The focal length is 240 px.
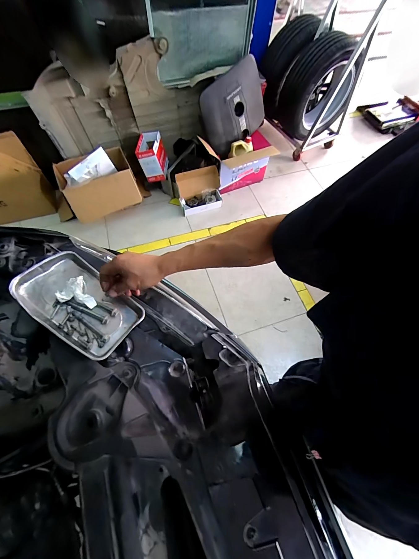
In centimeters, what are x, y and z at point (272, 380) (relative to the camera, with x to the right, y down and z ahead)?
(35.1, 55.9, 130.5)

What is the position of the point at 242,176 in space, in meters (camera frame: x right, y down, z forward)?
(0.266, -0.826, 1.885)

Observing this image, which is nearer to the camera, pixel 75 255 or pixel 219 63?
pixel 75 255

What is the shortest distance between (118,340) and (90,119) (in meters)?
1.603

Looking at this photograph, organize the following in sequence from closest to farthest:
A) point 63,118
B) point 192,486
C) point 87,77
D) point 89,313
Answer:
point 192,486
point 89,313
point 87,77
point 63,118

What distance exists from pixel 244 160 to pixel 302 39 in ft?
3.466

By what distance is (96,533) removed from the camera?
0.344 meters

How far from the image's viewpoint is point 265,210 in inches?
76.04

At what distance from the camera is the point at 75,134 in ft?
4.954

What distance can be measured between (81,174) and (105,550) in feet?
5.096

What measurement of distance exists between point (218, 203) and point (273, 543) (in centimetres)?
178.6

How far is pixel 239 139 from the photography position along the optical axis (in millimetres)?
1860

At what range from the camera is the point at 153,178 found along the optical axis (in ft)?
5.827

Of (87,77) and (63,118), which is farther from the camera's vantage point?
(63,118)

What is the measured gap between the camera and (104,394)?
1.435 feet

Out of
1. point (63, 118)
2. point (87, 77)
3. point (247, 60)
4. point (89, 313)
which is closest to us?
point (89, 313)

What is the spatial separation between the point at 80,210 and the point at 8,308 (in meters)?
1.147

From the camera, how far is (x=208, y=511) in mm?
386

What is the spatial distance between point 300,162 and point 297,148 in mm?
180

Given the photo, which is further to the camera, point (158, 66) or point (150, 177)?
point (150, 177)

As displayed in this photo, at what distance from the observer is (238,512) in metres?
0.392

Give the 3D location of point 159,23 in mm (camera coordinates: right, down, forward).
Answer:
(-257, -1307, 1204)

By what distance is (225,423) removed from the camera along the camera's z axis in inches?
18.78
